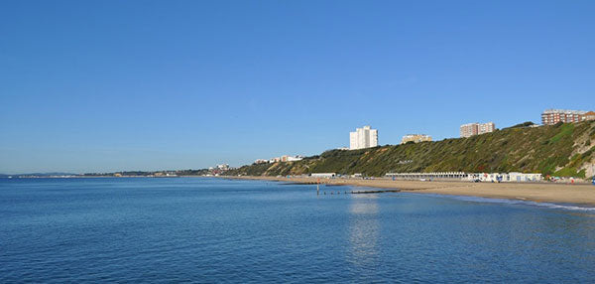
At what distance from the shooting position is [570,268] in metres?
25.8

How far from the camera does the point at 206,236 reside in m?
41.4

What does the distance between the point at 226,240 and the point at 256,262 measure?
10.1m

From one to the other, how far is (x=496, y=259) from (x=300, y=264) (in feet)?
43.1

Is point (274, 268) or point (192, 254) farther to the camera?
point (192, 254)

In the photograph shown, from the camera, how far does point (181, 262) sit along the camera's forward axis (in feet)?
97.3

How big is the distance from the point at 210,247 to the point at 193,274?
30.6 feet

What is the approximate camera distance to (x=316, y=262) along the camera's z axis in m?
29.0

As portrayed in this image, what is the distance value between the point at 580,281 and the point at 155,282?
916 inches

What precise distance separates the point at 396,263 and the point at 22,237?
121ft

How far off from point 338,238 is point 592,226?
24274 millimetres

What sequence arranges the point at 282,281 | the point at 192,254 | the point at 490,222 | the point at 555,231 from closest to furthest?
1. the point at 282,281
2. the point at 192,254
3. the point at 555,231
4. the point at 490,222

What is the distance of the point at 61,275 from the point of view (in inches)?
1039

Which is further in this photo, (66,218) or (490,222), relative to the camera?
(66,218)

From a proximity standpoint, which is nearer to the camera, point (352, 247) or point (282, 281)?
point (282, 281)

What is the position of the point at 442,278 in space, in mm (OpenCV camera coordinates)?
(8252, 7745, 24469)

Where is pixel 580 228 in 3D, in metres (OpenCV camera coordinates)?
(26.17, 8.02, 39.81)

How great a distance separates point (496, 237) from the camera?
37125 mm

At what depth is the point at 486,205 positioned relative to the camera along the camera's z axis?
68.1 m

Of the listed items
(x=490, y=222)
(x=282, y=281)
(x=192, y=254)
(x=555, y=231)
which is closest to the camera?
(x=282, y=281)

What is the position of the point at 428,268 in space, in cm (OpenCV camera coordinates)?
(817, 787, 2680)

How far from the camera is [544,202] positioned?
6806 cm

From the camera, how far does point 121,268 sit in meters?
28.3
